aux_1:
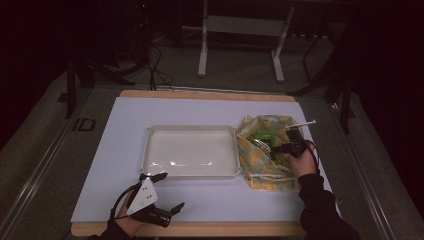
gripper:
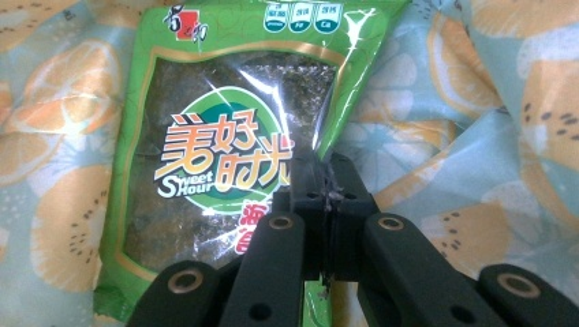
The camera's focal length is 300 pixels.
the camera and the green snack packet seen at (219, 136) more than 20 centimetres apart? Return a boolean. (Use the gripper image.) false
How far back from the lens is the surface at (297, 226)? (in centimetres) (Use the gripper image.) approximately 7.2 centimetres
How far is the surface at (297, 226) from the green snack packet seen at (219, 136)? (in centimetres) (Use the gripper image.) approximately 6.7 centimetres
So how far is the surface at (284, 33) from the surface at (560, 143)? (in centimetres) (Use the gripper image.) approximately 9.4 centimetres
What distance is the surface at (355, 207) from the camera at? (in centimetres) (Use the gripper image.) approximately 7.7 centimetres
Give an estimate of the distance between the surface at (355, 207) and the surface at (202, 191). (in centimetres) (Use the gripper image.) approximately 6.9 centimetres
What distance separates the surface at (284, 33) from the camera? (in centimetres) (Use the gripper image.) approximately 11.8 centimetres
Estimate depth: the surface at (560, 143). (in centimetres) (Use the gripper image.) approximately 6.2 centimetres
